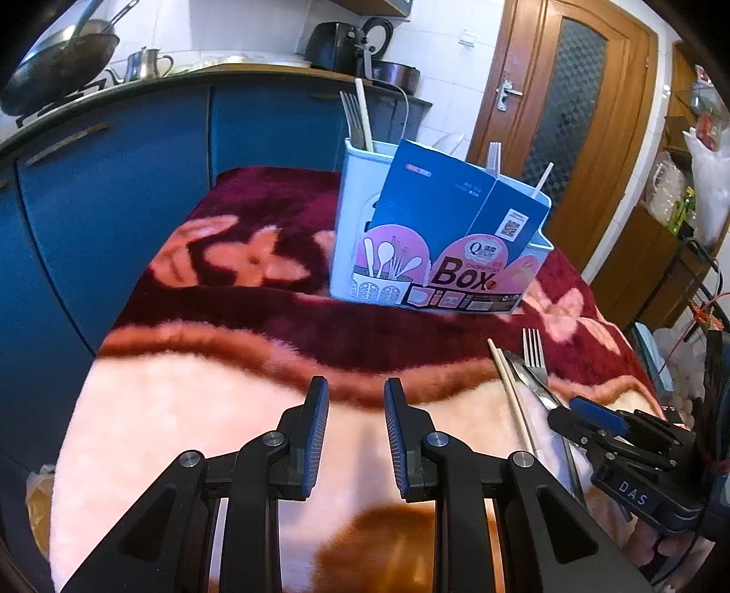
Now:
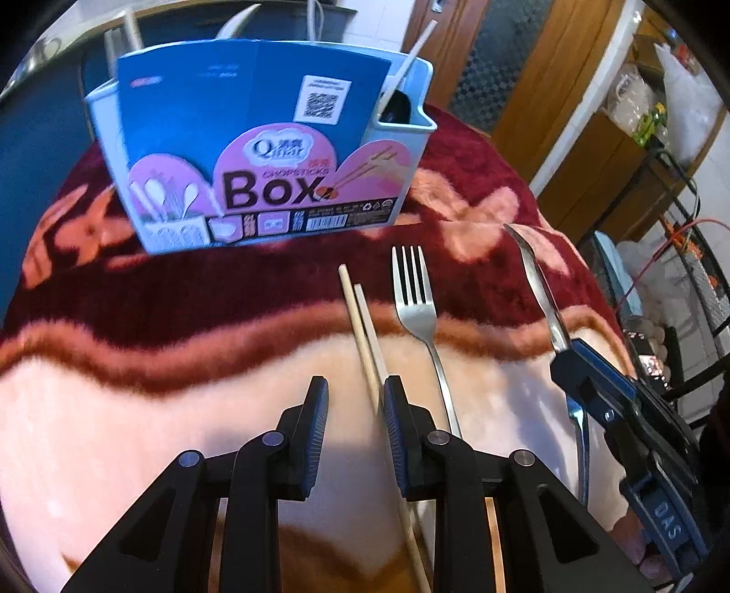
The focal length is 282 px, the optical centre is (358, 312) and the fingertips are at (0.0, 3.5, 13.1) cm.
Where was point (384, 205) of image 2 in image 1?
[513, 298]
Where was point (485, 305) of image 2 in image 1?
[573, 371]
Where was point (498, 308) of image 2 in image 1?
[580, 373]
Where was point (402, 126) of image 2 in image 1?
[539, 247]
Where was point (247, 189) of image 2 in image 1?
[452, 271]
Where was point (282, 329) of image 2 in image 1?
[469, 374]
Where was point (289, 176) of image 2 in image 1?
[478, 269]
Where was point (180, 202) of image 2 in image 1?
[400, 267]
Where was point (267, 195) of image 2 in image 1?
[460, 279]
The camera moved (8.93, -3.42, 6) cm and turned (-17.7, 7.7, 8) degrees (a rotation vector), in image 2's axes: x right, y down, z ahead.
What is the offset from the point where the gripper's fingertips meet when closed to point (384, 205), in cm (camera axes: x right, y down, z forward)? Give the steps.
In image 1: (513, 298)
Lens distortion: too large to triangulate
Estimated depth ~ 17.6 cm
Right of the camera ~ 1.7 cm
Down from the camera ~ -7.1 cm
From the fingertips = (right, down, depth) - fingertips = (1.7, -7.1, 17.6) - (0.0, 3.5, 13.1) = (1.7, -10.6, 4.5) cm
If I closed now, would that point be between the fingertips? no
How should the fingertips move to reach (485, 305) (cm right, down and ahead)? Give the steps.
In image 1: (573, 371)
Lens distortion: too large to triangulate
Estimated depth ~ 16.9 cm
Right of the camera ~ 8.2 cm
Down from the camera ~ -0.4 cm
From the fingertips = (right, down, depth) - fingertips = (8.2, -0.4, 16.9) - (0.0, 3.5, 13.1) = (8.2, -3.9, 3.8) cm
If I closed now, would that point be between the fingertips? no
